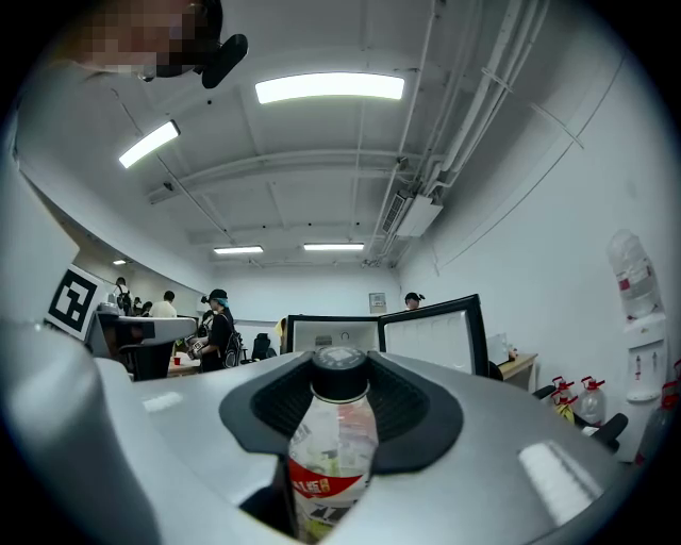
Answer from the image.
What is the depth value of point (305, 207)?
Answer: 3.02m
Is point (458, 197) further away from the camera than point (277, 302)?
Answer: no
how far apart point (305, 207) and point (277, 302)
Answer: 2.63m
How far is point (261, 180) located from point (461, 314)?
Answer: 2.94m
I'm trying to tell which is farther from the camera, point (261, 180) or point (401, 223).
Answer: point (401, 223)
From the camera's point of view, is point (206, 164) or point (461, 314) farther away?
Answer: point (206, 164)
What's the distance between point (401, 223) and point (206, 164)?
Answer: 3.51m
